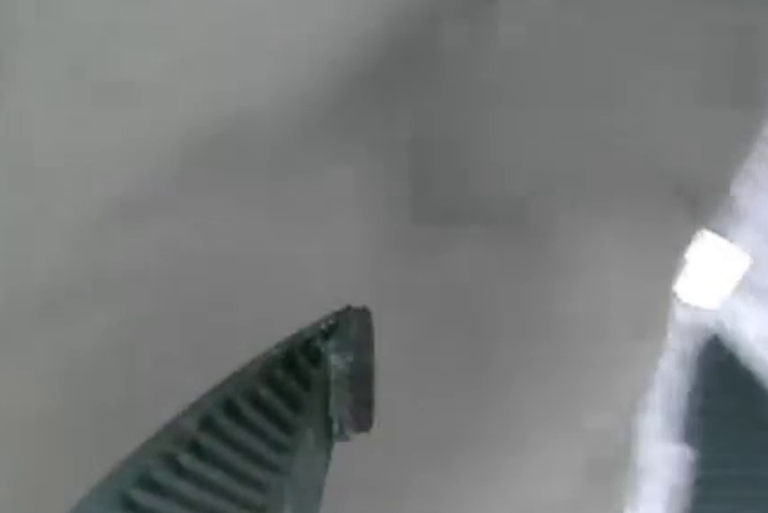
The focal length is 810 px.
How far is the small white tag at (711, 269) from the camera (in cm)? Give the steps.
Real size ≈ 1.6 cm
Opposite edges: (691, 306), (727, 241)
Size in the image = √((727 - 691)² + (306 - 241)²) = 74 px
Distance = focal length × real size / size in the image = 810 × 1.6 / 74 = 17.5 cm
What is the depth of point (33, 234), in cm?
16.1
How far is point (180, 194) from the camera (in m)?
0.16
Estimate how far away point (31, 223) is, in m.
0.16
